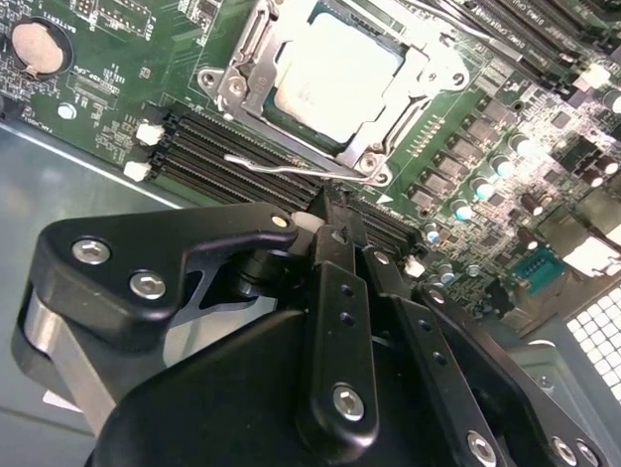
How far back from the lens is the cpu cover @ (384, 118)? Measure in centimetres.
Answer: 17.5
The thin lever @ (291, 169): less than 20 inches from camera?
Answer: yes
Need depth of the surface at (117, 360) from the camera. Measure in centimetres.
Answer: 6.6
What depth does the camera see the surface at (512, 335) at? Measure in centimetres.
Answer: 22.4
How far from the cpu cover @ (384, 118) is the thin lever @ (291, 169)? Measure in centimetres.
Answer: 5.0
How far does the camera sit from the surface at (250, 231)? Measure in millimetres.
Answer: 100
